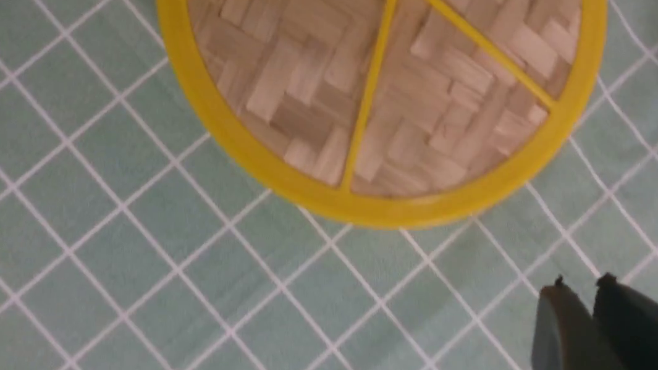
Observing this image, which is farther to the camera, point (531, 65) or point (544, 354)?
point (531, 65)

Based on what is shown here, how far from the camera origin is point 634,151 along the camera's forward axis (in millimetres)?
347

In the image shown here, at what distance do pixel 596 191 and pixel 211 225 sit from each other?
237mm

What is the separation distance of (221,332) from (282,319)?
0.04 meters

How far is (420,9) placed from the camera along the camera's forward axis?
10.80 inches

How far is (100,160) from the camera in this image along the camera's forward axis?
31.7cm

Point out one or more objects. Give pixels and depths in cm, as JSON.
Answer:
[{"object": "lid", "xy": [384, 77], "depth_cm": 27.5}]

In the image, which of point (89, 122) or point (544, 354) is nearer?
point (544, 354)

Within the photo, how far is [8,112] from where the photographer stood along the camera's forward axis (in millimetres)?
315

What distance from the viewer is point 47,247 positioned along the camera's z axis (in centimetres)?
31.5

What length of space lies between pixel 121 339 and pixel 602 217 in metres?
0.29

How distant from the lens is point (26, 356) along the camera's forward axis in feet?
1.03

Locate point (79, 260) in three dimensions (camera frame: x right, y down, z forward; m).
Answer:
(-0.137, 0.042, 0.316)

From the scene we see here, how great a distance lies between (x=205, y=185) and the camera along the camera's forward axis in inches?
12.68

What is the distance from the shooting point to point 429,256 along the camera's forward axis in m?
0.34

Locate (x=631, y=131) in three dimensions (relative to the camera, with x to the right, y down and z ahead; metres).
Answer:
(0.191, -0.034, 0.348)

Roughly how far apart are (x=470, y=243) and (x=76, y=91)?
9.60 inches

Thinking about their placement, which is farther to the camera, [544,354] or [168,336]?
[168,336]
